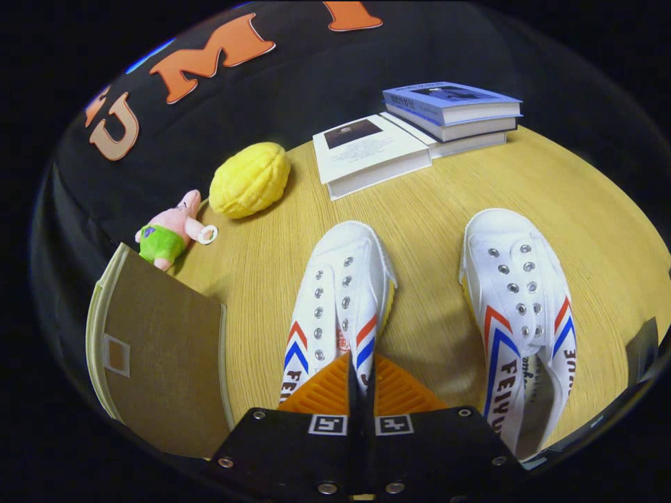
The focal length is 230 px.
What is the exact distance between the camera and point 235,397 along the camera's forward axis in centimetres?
18.7

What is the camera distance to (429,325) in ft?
0.550

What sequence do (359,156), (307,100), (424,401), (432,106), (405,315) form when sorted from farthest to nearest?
1. (307,100)
2. (359,156)
3. (432,106)
4. (405,315)
5. (424,401)

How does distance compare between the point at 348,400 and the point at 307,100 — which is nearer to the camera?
the point at 348,400

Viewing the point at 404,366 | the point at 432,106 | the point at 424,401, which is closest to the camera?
the point at 424,401

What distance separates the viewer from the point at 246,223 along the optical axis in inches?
15.53

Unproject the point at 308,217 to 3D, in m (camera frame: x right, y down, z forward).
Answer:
(-0.039, -0.056, 0.327)

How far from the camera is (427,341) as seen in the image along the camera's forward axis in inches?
6.29

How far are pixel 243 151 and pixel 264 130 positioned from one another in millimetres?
290

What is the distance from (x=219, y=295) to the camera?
0.302 m

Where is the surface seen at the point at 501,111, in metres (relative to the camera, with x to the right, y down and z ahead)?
(0.235, -0.249, 0.209)

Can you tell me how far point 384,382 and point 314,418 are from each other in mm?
49

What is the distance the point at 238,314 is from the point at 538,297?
308 millimetres

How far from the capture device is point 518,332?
0.336 ft

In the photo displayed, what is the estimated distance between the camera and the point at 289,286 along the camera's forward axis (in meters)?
0.256

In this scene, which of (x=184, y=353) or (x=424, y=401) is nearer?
(x=424, y=401)

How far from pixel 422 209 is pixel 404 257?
0.254 ft

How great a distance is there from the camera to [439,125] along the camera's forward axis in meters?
0.246

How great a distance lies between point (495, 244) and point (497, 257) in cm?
1.4

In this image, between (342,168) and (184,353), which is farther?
(342,168)

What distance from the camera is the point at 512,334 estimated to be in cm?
10.0

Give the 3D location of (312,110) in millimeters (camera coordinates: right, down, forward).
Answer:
(-82, -462, 538)

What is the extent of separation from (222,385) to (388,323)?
0.696 feet
